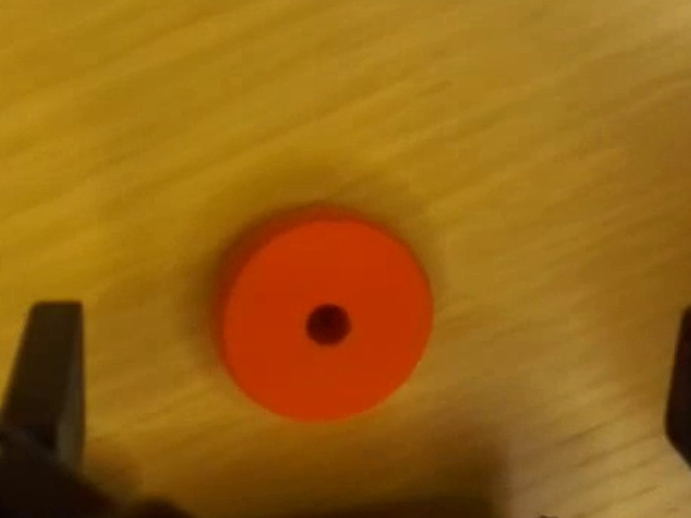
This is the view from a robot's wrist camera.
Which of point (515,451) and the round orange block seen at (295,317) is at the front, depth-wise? The round orange block seen at (295,317)
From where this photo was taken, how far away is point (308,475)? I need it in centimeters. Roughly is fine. 20 cm
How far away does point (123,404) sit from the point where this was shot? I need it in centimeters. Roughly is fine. 19 cm
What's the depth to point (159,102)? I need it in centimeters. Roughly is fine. 18 cm
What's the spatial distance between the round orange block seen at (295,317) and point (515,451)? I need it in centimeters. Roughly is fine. 6 cm
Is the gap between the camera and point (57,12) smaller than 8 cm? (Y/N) N
